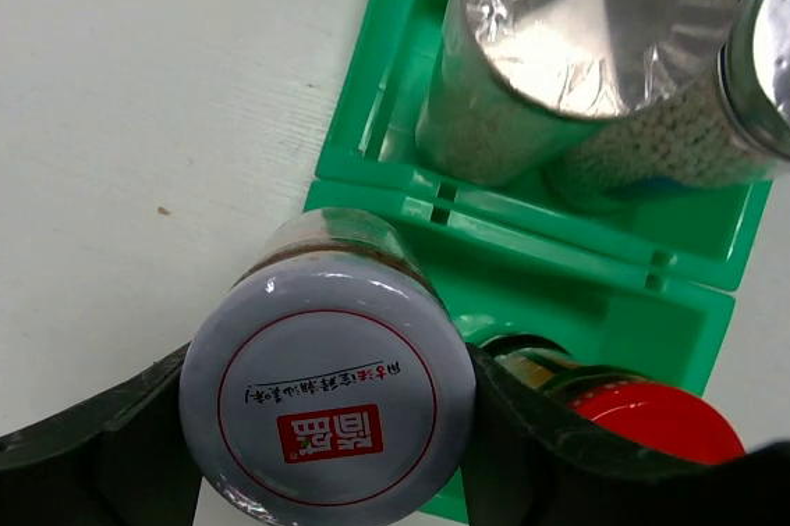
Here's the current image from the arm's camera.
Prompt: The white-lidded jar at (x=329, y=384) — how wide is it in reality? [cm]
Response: approx. 5.8 centimeters

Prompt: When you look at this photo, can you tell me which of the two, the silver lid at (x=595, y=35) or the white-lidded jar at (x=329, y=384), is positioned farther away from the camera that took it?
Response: the silver lid

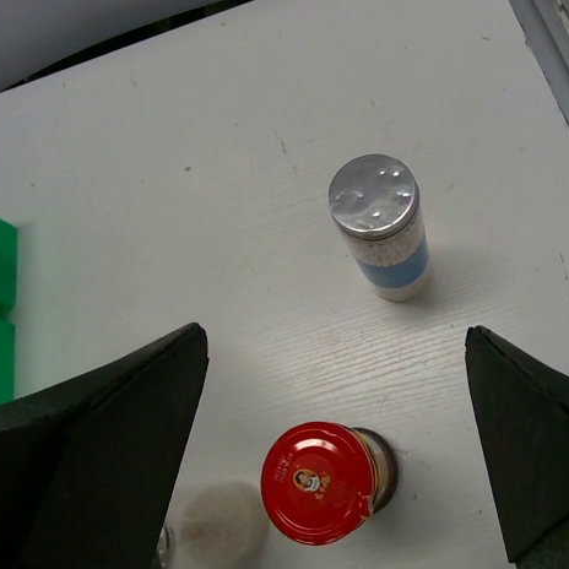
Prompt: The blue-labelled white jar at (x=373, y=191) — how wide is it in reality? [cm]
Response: approx. 5.3 centimeters

